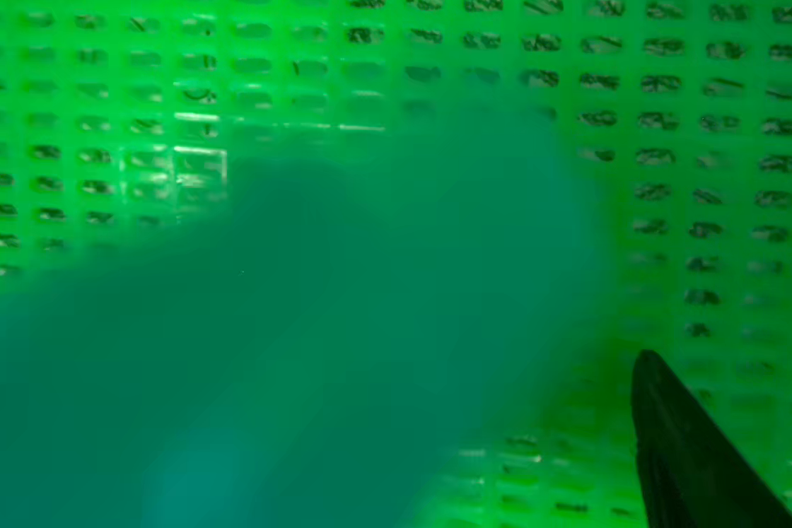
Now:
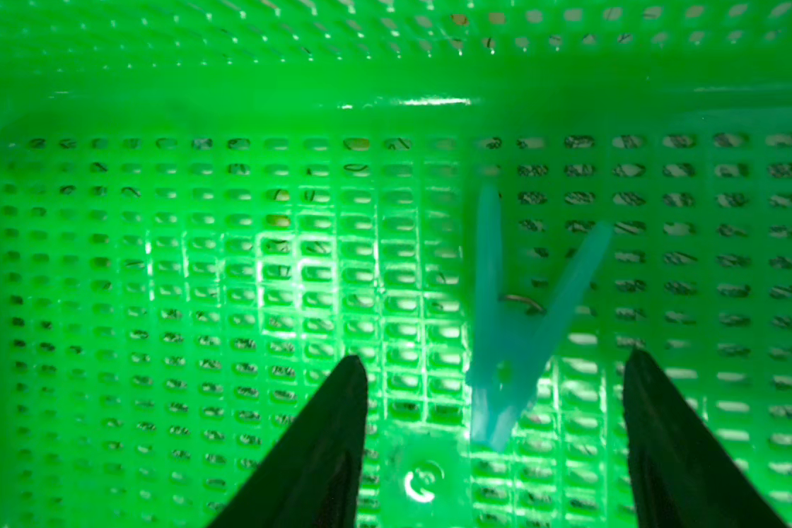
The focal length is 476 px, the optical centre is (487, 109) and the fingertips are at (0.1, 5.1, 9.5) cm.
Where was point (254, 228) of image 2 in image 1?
[54, 1]
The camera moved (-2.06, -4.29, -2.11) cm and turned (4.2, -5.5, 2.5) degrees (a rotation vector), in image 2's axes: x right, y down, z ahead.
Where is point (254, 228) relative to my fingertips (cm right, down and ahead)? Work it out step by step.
Match in image 1: (54, 1)
Lens distortion: small, but non-square pixels can throw off triangulation
Estimated depth ≈ 13.9 cm
Right of the camera ≈ -6.8 cm
Down from the camera ≈ 3.3 cm
From the fingertips = (right, down, depth) - fingertips = (-6.8, 3.3, 13.9) - (0.1, 5.1, 9.5) = (-6.9, -1.8, 4.4) cm
Is that point where the fingertips would close? no
